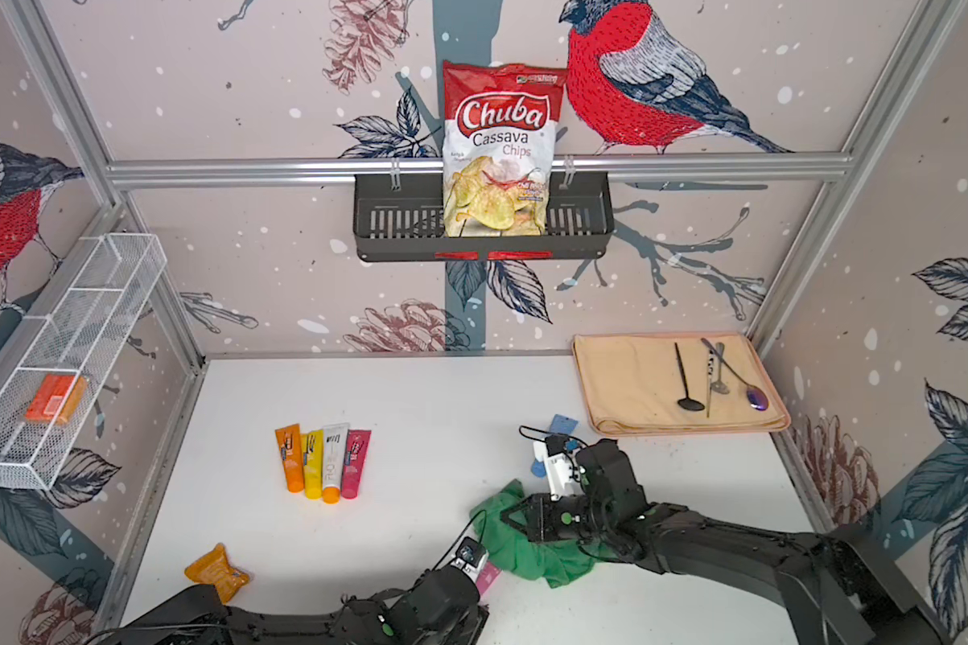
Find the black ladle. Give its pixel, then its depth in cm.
(686, 403), 115.1 cm
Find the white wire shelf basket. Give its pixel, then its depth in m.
(105, 281), 0.912 m
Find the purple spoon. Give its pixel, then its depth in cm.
(758, 400), 113.9 cm
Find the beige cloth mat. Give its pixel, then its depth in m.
(636, 383), 1.178 m
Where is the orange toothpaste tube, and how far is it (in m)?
(290, 438), 1.087 m
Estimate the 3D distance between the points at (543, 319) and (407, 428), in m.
0.39
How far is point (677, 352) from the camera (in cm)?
122.7
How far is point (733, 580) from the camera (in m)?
0.57
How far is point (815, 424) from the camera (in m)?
1.08
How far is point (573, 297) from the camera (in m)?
1.20
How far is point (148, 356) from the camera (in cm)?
111.9
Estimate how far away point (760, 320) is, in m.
1.20
